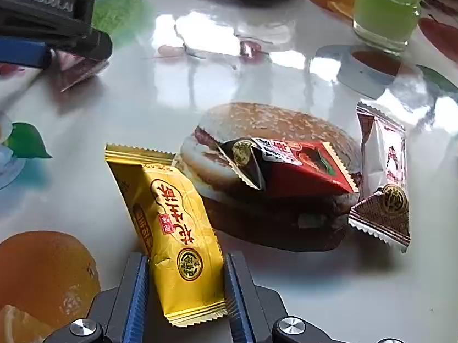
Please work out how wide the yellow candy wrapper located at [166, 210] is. ~0.03 m.
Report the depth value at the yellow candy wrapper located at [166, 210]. ~0.12 m.
